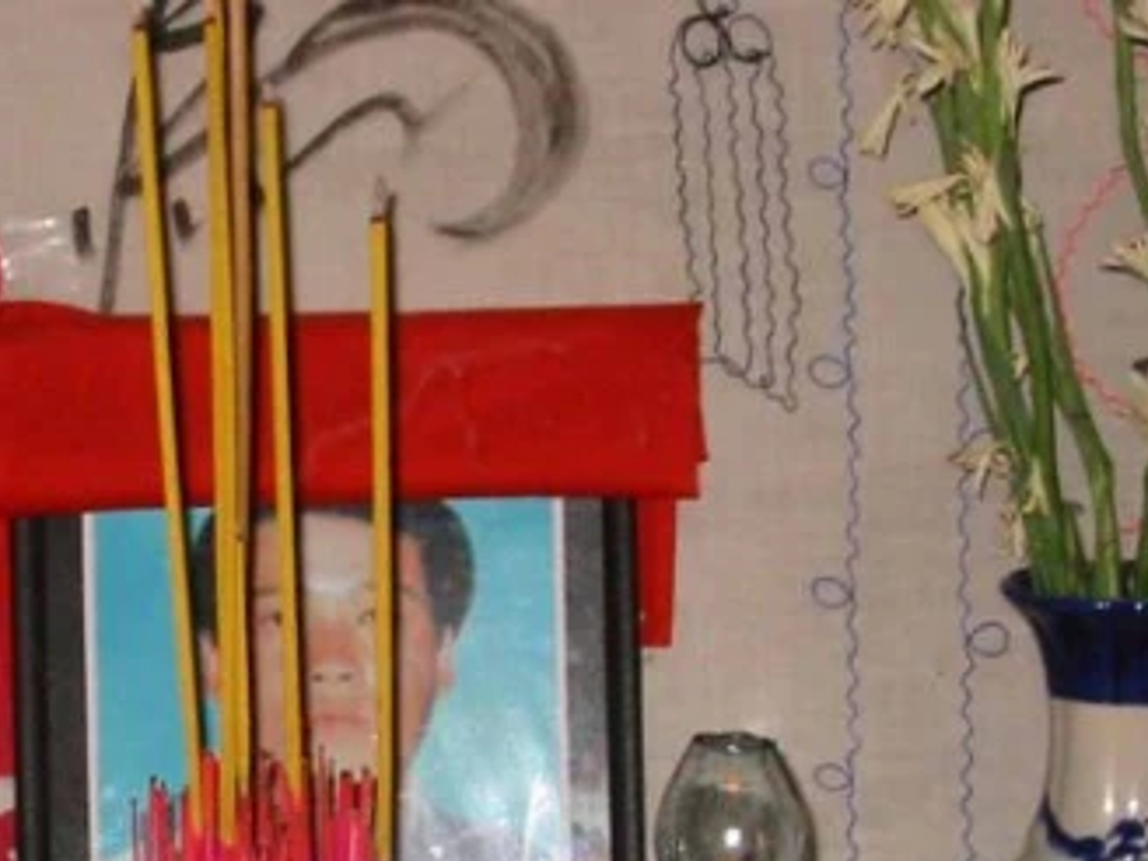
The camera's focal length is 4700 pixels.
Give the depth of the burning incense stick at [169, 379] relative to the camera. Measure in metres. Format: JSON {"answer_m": 1.51}
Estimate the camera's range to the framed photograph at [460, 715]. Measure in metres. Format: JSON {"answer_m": 1.82}
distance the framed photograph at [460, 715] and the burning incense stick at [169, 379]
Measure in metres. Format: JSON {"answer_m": 0.34}
